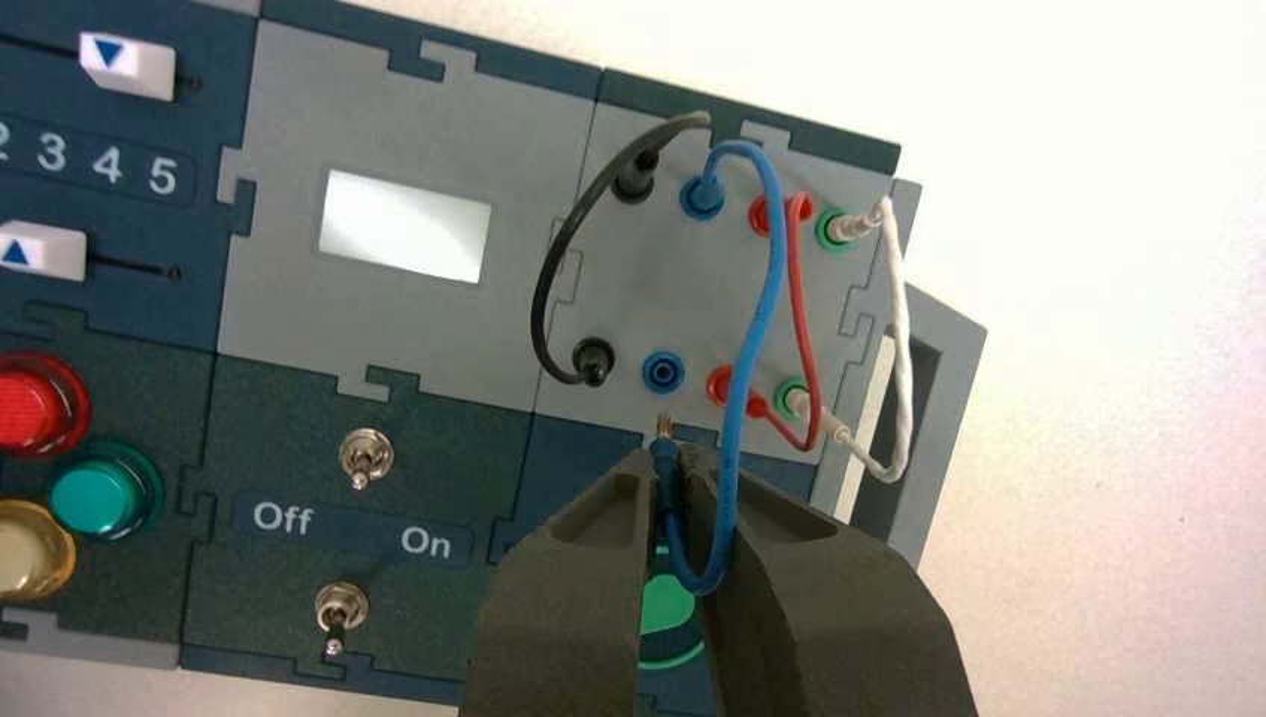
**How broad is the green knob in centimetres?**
2.7

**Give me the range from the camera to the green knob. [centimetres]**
19.0

